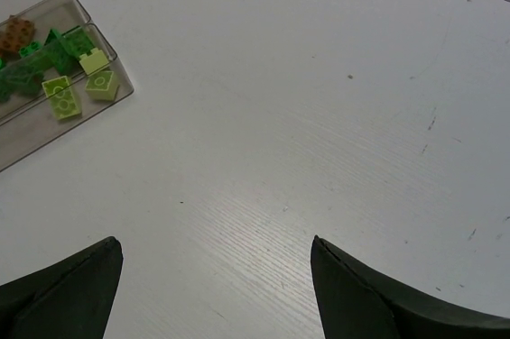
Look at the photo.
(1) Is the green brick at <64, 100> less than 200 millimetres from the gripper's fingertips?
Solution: no
